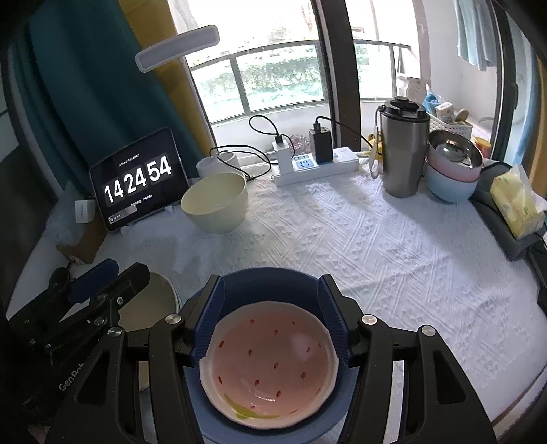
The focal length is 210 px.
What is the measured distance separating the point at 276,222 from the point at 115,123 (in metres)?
0.464

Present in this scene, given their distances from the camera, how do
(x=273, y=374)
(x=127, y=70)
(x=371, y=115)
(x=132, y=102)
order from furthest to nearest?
(x=371, y=115), (x=132, y=102), (x=127, y=70), (x=273, y=374)

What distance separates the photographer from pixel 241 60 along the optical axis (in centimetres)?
143.8

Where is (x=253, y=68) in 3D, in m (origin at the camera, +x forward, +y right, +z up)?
(1.507, -0.149, 1.379)

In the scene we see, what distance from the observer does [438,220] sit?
274 mm

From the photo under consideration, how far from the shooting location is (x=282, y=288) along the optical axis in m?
0.187

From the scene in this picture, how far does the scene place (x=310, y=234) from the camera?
32.4 cm

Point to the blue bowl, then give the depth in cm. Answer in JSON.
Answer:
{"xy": [263, 283], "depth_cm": 19.1}

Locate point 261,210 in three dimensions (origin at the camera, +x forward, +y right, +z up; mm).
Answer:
(388, -16, 24)

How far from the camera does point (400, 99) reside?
0.256 m

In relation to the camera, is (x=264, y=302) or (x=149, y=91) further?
(x=149, y=91)

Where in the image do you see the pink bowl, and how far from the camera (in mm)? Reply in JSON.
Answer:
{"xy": [270, 365], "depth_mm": 174}

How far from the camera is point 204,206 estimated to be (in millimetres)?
392

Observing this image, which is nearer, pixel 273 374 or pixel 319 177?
pixel 273 374

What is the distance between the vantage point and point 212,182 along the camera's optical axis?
0.390 meters

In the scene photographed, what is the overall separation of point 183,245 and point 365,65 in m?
2.195

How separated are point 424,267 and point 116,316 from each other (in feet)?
1.098

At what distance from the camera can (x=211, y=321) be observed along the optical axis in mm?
90

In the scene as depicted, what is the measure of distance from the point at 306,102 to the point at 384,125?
1.797 m
